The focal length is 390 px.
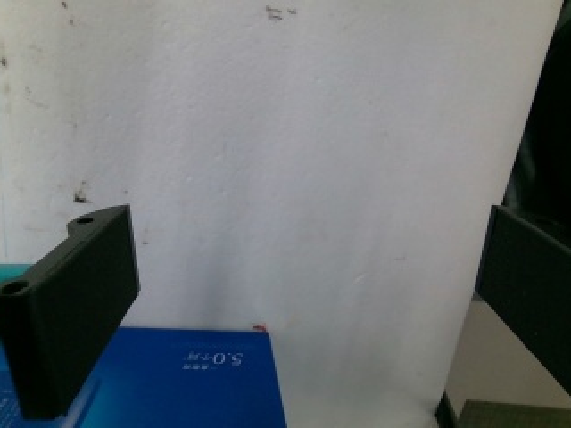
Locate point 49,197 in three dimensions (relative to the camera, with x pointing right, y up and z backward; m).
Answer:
(-0.131, 0.009, -0.209)

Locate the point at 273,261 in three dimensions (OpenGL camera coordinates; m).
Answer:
(-0.007, -0.030, -0.243)

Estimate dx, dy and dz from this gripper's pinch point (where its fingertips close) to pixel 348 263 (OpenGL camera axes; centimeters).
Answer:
(3.5, -2.4, -13.8)

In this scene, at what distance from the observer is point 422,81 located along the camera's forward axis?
223mm

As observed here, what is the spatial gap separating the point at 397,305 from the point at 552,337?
19.4 cm

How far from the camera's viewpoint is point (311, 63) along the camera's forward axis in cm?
21.1

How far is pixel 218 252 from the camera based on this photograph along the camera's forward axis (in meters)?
0.235

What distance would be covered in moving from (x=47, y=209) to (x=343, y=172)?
0.170 metres

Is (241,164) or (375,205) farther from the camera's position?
(375,205)

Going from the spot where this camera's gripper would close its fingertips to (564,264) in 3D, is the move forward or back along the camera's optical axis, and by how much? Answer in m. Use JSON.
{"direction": "back", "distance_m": 0.038}

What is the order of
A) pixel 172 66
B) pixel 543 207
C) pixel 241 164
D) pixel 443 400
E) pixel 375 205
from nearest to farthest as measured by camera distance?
pixel 172 66
pixel 241 164
pixel 375 205
pixel 443 400
pixel 543 207

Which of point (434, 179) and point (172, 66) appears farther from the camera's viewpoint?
point (434, 179)

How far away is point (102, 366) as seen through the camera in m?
0.202

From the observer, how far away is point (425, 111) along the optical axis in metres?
0.229

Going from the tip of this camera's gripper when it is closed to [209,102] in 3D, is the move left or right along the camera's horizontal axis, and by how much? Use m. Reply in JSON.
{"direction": "left", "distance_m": 0.047}

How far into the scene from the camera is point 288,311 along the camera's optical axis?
0.837ft

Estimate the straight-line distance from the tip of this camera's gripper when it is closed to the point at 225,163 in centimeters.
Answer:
11.9

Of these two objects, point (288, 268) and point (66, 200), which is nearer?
point (66, 200)

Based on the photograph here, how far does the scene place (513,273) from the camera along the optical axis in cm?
9.1

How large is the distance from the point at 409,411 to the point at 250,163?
0.228 meters

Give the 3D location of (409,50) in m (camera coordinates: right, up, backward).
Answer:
(0.069, 0.091, -0.217)

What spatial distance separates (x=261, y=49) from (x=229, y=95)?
0.029 metres

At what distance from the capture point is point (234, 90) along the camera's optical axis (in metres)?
0.208

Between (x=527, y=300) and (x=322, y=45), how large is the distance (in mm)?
168

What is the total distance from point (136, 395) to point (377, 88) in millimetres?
205

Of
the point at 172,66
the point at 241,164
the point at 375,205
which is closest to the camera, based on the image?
the point at 172,66

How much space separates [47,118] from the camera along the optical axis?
0.647 ft
